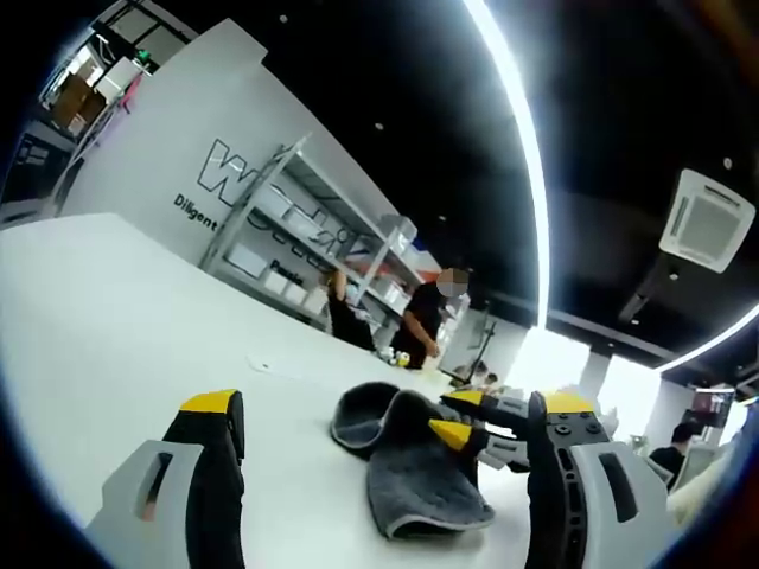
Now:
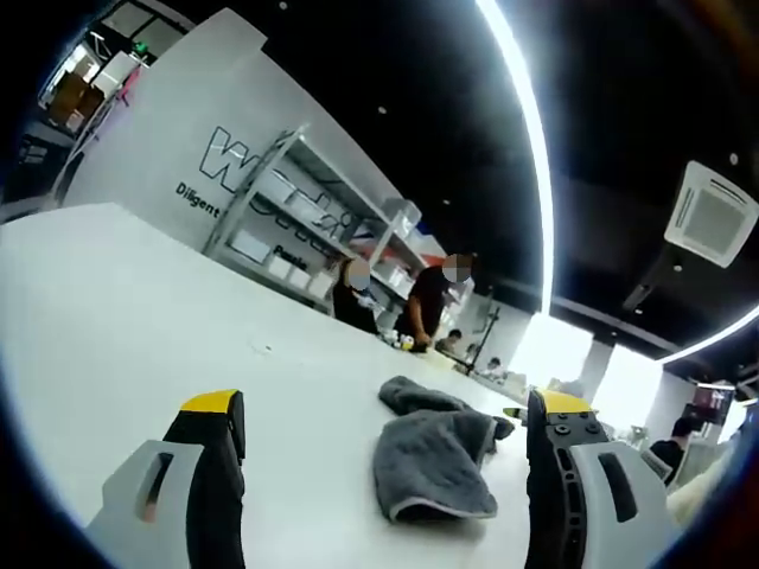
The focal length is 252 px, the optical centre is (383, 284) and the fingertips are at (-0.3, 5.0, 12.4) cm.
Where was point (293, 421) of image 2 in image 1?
[291, 438]
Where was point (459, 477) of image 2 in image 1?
[453, 494]
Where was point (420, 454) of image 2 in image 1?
[413, 473]
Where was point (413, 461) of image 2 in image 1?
[406, 481]
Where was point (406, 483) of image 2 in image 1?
[400, 502]
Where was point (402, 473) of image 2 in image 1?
[396, 493]
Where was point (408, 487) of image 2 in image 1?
[403, 506]
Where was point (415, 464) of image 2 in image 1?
[409, 483]
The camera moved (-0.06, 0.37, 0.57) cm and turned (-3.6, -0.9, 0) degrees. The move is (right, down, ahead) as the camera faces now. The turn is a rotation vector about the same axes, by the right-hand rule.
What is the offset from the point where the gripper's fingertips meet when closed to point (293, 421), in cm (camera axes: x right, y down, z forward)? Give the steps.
Same point in image 1: (291, 438)
Lens distortion: too large to triangulate
Depth ≈ 22.2 cm
Right of the camera ≈ -9.4 cm
Down from the camera ≈ 14.3 cm
Offset = (right, down, depth) - fingertips = (-9.4, 14.3, 22.2) - (-0.3, 5.0, 12.4) = (-9.1, 9.3, 9.8) cm
Between the fingers? no
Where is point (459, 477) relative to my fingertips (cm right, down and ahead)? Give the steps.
Same point in image 1: (453, 494)
Lens distortion: too large to triangulate
Depth ≈ 17.3 cm
Right of the camera ≈ 7.0 cm
Down from the camera ≈ 17.7 cm
Offset = (right, down, depth) - fingertips = (7.0, 17.7, 17.3) - (-0.3, 5.0, 12.4) = (7.3, 12.7, 4.9) cm
Between the fingers? no
